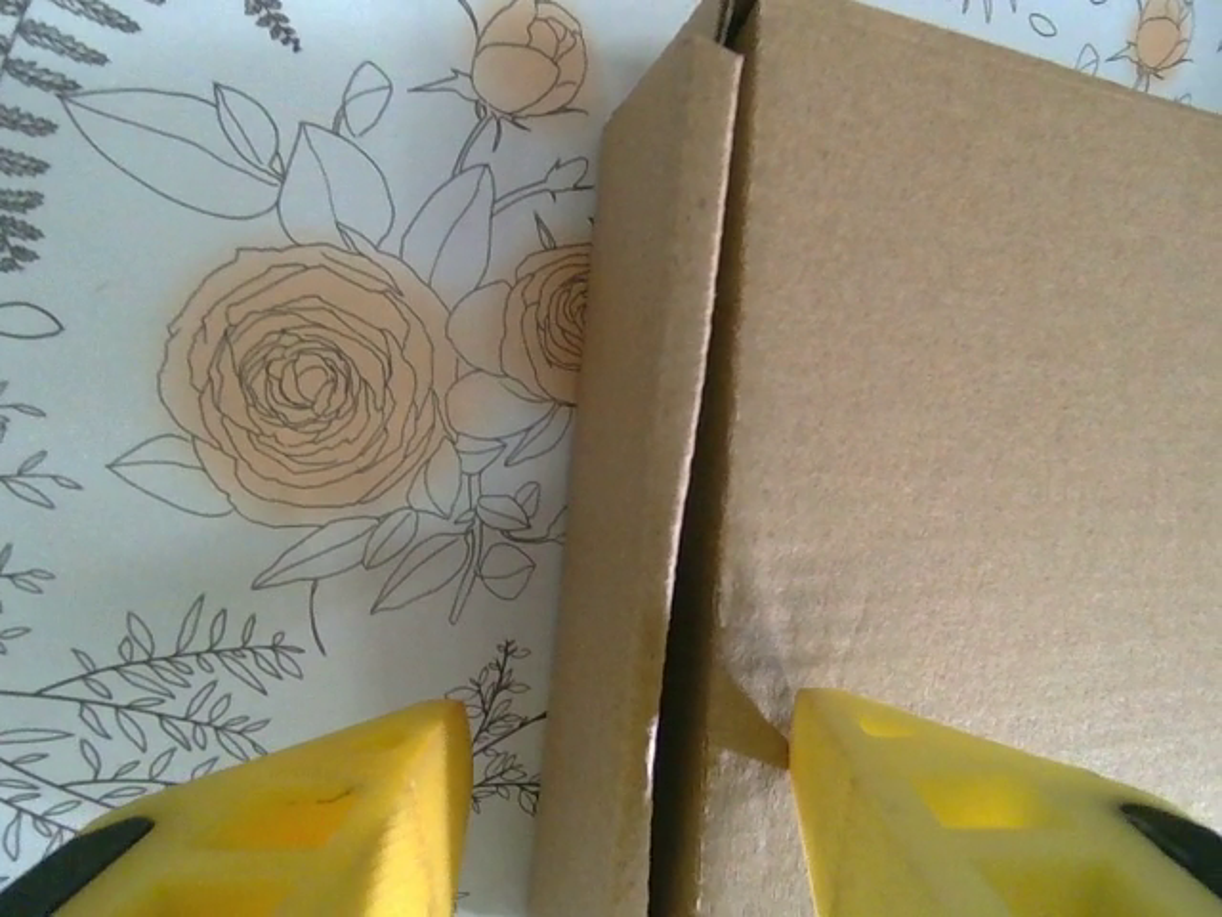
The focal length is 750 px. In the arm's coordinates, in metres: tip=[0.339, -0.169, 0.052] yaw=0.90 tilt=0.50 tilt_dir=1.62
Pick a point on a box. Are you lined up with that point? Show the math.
Box: at (905, 253)
Where the gripper would land: (631, 732)
Offset right in the picture ≈ 0.041 m
Offset up in the picture ≈ 0.061 m
Picture right, in the arm's axes = (cos(yaw), sin(yaw)) = (cos(0.90), sin(0.90)) = (0.622, 0.783)
Picture up, in the arm's axes = (-sin(yaw), cos(yaw)) = (-0.783, 0.622)
Move = offset right × picture right + offset up × picture up = 0.041 × (0.622, 0.783) + 0.061 × (-0.783, 0.622) = (-0.022, 0.070) m
Goal = tip + move = (0.339, -0.169) + (-0.022, 0.070) = (0.317, -0.099) m
Distance to move = √((-0.022)² + 0.070²) = 0.073 m
Lined up (within 0.02 m)? 0.073 ≥ 0.02, so no
